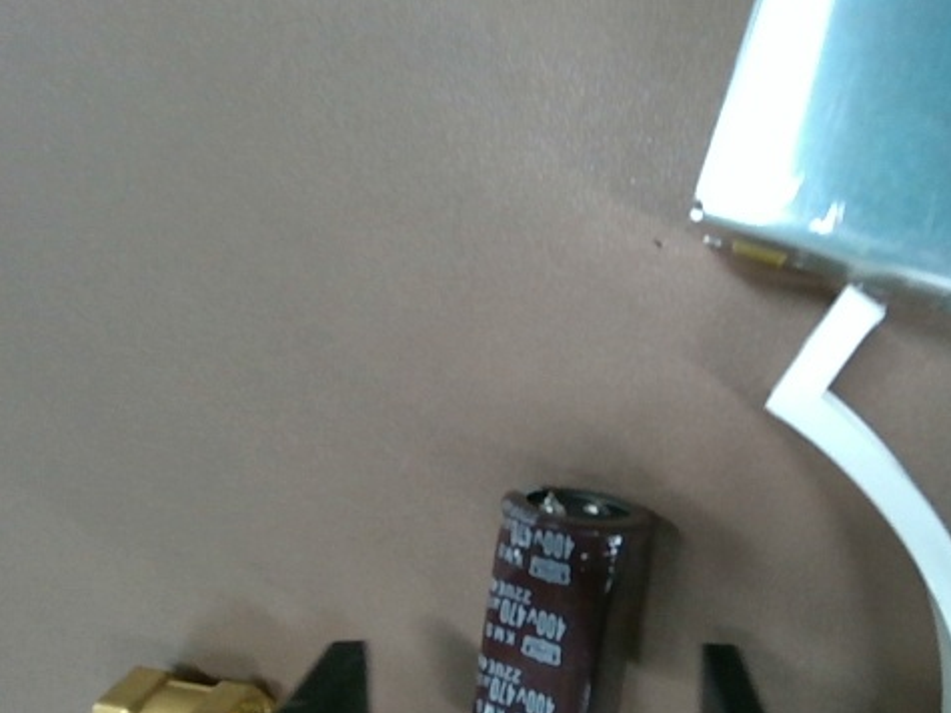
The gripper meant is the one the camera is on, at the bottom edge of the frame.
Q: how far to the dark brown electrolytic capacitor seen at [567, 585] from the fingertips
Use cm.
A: 3.4
